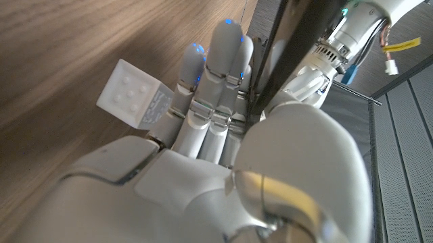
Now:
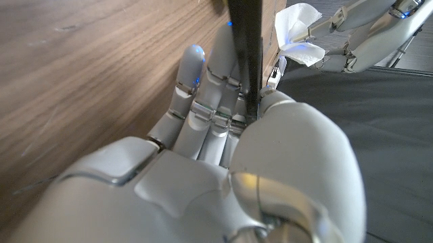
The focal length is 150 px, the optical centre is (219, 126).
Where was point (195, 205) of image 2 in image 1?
moved
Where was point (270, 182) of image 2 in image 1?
moved
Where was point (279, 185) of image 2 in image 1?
moved
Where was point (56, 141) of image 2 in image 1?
out of view
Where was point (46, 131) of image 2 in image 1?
out of view
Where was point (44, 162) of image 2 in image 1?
out of view
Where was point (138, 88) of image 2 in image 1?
[47, 61]
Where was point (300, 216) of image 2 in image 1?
on the gripper
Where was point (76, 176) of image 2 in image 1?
on the gripper
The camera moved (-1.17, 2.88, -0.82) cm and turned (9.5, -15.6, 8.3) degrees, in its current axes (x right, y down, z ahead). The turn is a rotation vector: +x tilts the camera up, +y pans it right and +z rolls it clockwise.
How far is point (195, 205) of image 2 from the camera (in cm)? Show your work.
In image 1: it moved, so can't triangulate
Depth ≈ 5.9 cm
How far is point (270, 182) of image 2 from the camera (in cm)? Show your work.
In image 1: it moved, so can't triangulate
Depth ≈ 5.5 cm
